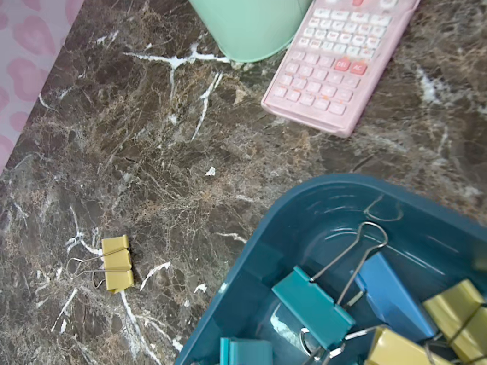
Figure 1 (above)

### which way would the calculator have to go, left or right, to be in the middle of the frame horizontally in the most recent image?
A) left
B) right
A)

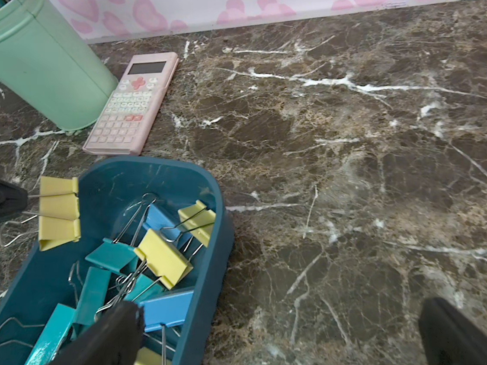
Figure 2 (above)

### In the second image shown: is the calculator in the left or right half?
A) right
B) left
B)

